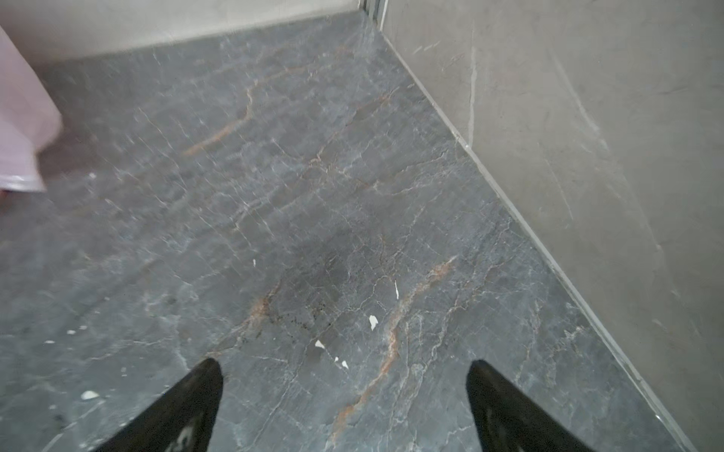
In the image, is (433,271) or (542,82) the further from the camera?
(542,82)

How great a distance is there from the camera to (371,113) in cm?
30.6

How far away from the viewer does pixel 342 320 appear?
0.698 ft

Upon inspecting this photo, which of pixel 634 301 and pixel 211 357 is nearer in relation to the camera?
pixel 211 357

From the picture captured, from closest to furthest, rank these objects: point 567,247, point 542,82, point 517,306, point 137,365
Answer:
1. point 137,365
2. point 517,306
3. point 542,82
4. point 567,247

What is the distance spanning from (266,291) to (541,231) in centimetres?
32.0

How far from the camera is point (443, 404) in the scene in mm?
197

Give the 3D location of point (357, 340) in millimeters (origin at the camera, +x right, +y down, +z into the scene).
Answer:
(9, 88, 208)

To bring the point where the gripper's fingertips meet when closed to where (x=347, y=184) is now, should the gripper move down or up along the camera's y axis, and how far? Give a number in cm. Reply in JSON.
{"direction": "up", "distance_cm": 9.2}

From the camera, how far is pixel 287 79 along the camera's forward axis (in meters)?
0.315

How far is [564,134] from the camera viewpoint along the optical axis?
0.839ft

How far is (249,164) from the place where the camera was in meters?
0.262

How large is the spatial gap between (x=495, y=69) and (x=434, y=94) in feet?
0.321

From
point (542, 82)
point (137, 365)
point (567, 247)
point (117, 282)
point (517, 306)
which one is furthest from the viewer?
point (567, 247)

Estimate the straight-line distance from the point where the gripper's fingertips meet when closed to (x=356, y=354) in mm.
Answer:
120

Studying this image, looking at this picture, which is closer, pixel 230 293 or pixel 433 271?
pixel 230 293

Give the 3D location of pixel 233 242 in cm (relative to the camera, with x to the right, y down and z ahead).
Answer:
(-10.1, 1.4, 22.9)

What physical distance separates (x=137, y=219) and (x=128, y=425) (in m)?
0.150

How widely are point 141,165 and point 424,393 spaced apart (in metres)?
0.323

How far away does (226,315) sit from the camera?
206 millimetres

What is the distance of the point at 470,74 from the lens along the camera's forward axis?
1.068ft

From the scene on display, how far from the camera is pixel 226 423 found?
17.9cm

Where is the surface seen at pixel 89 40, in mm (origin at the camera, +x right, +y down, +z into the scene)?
(-305, -209, 302)

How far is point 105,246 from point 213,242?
8.8cm

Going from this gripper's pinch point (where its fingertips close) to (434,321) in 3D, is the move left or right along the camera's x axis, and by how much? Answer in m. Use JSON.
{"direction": "right", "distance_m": 0.078}

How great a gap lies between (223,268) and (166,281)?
4.5 centimetres

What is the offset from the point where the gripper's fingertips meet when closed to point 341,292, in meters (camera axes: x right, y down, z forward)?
(-0.003, 0.004, 0.128)
